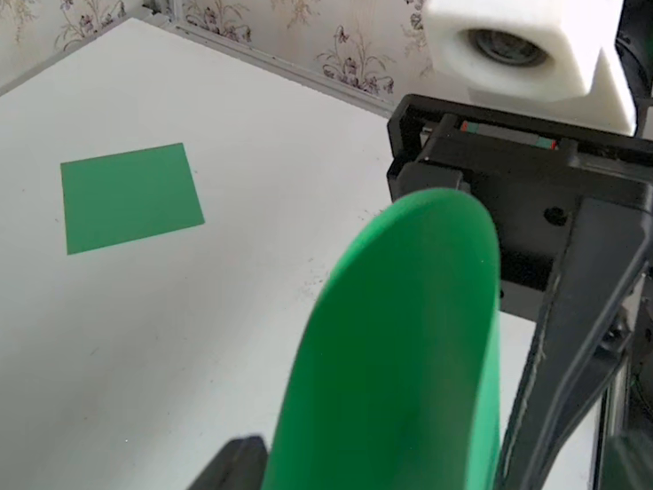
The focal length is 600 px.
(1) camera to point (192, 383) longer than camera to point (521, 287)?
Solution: yes
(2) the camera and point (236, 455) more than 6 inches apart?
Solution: no
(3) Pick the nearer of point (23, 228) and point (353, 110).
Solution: point (23, 228)
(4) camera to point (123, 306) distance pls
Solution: 22.7 inches
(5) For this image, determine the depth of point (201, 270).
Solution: 23.6 inches
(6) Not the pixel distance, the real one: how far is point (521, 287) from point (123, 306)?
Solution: 17.9 inches
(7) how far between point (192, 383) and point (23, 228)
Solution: 8.8 inches
